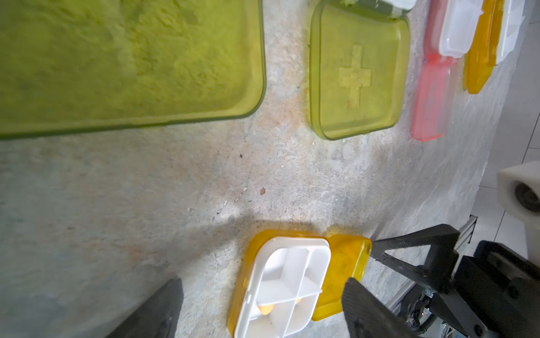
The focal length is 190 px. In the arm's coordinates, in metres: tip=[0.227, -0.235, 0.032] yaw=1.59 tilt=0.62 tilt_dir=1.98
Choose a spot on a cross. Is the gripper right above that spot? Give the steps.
Cross: pixel (355, 76)
Going straight down, the gripper lands at: (251, 271)
Gap right in the picture ~ 0.081 m
Gap up in the picture ~ 0.101 m
Picture right, in the arm's axes = (cos(yaw), sin(yaw)) = (cos(1.59), sin(1.59)) = (-0.019, 1.000)
Picture up, in the arm's axes = (-sin(yaw), cos(yaw)) = (-1.000, -0.019)
Move = gap right * picture right + gap up * picture up = 0.081 * (-0.019, 1.000) + 0.101 * (-1.000, -0.019) = (-0.103, 0.079) m
Target = tip + move = (0.227, -0.235) + (-0.103, 0.079) = (0.124, -0.156) m
Distance to move = sqrt((-0.103)**2 + 0.079**2) = 0.130 m
Lined up (within 0.02 m)? 0.130 >= 0.02, so no
